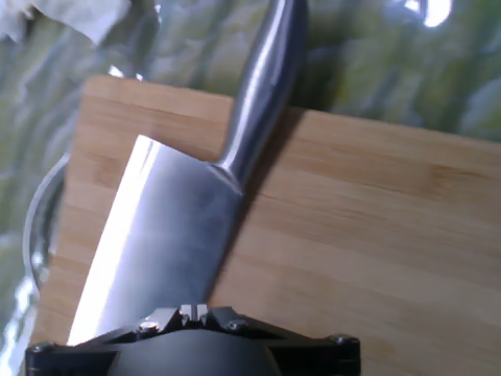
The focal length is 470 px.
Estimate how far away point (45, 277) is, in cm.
36.8
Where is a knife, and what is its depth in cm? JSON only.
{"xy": [171, 222], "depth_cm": 31.5}
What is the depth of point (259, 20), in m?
0.316
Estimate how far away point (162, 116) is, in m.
0.323
